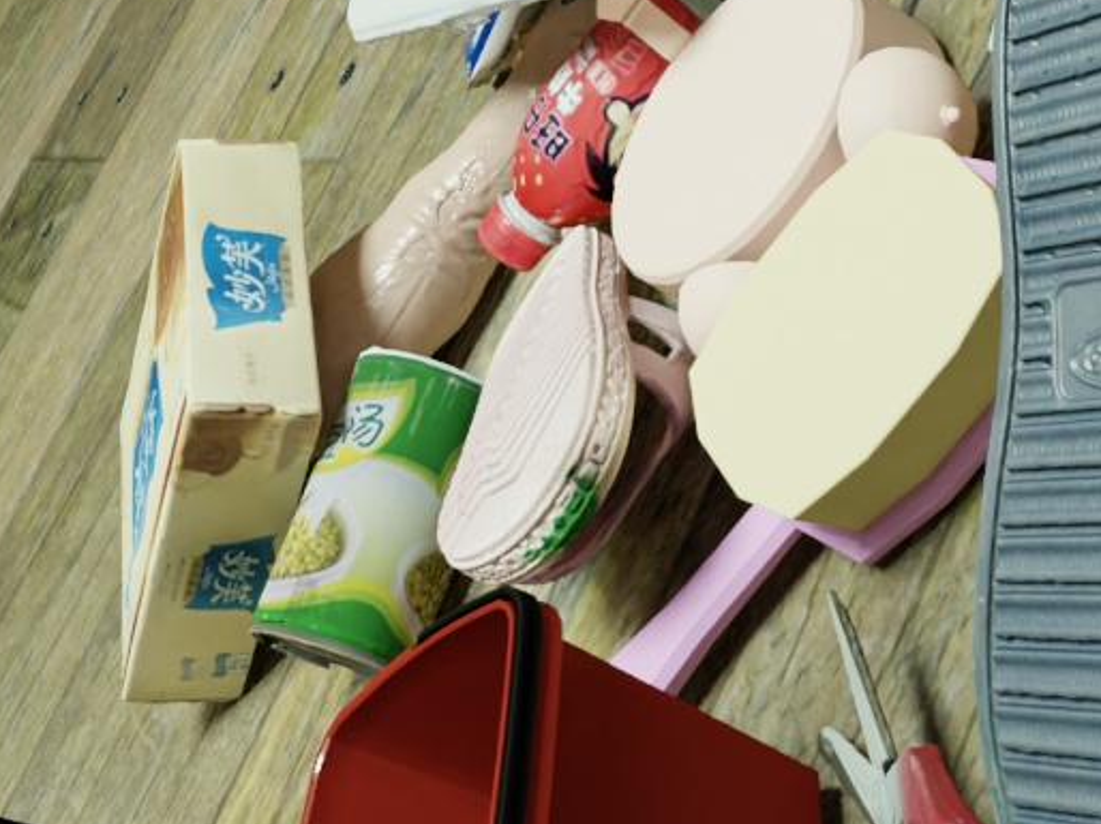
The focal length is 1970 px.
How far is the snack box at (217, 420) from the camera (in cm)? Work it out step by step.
Opposite edges: (217, 143), (217, 701)
Physical size across the line of sight ≈ 24.4 cm
Apparent size = 701 - 143 = 558 px
Distance from the camera = focal length * physical size / apparent size = 1970 * 24.4 / 558 = 86.1 cm
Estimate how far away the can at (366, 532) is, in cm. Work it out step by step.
Opposite edges: (438, 361), (330, 663)
Physical size across the line of sight ≈ 12.7 cm
Apparent size = sqrt((438 - 330)^2 + (663 - 361)^2) = 321 px
Distance from the camera = focal length * physical size / apparent size = 1970 * 12.7 / 321 = 77.9 cm
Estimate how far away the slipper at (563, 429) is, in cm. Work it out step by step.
Opposite edges: (613, 242), (450, 568)
Physical size across the line of sight ≈ 13.0 cm
Apparent size = sqrt((613 - 450)^2 + (568 - 242)^2) = 364 px
Distance from the camera = focal length * physical size / apparent size = 1970 * 13.0 / 364 = 70.4 cm
